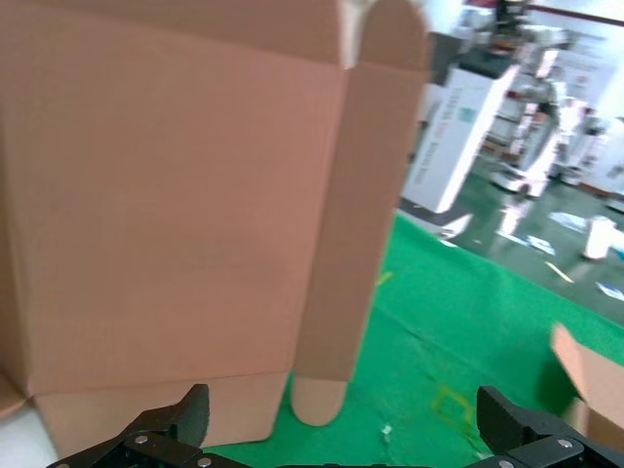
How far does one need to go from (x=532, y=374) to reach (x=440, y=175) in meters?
1.939

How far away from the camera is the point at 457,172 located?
7.233 feet

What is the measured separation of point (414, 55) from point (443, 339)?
1.081ft

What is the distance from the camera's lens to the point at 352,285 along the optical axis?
0.268 m

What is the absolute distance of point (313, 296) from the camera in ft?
0.881

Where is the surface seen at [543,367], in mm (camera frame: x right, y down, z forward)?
(269, 154, 444)

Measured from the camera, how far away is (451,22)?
531.7 cm

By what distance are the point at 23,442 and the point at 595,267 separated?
378.4cm

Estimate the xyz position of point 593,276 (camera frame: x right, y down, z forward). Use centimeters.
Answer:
(215.3, 30.9, 291.3)

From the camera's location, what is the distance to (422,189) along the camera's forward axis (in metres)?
2.318

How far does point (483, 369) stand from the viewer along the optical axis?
41.2 centimetres

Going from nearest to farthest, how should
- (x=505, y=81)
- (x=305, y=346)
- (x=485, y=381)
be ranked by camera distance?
(x=305, y=346), (x=485, y=381), (x=505, y=81)

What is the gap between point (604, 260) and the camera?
10.795 ft

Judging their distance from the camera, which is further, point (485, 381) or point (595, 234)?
point (595, 234)

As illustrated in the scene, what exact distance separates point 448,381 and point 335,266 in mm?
210

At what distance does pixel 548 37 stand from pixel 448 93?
598mm

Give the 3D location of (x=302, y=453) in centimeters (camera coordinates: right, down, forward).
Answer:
(-0.8, 15.7, 27.3)

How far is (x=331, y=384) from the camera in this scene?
0.310 metres

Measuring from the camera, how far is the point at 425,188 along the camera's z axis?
2.305m

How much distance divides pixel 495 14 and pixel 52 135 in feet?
8.099

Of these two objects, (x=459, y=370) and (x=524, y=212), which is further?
(x=524, y=212)

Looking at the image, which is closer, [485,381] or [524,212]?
[485,381]

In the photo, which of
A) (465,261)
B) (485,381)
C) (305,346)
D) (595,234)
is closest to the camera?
(305,346)
